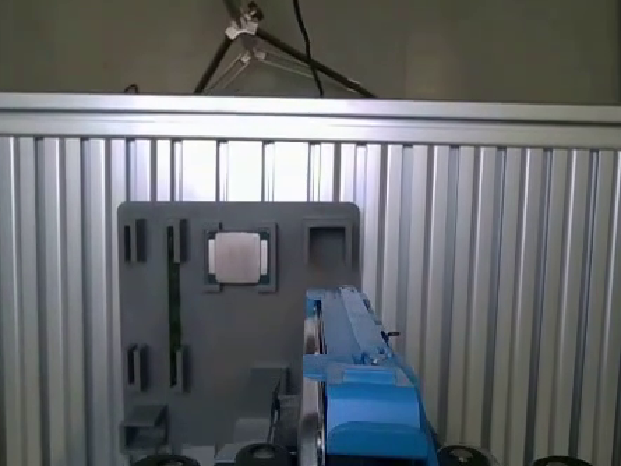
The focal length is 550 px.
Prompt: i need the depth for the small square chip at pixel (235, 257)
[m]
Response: about 0.451 m

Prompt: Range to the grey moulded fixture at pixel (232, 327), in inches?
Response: about 18.5 in

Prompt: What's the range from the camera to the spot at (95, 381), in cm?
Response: about 48.0 cm

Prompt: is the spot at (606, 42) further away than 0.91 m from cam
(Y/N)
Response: Y

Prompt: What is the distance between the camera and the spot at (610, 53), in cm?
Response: about 125.1 cm

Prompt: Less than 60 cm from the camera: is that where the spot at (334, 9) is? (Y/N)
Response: N

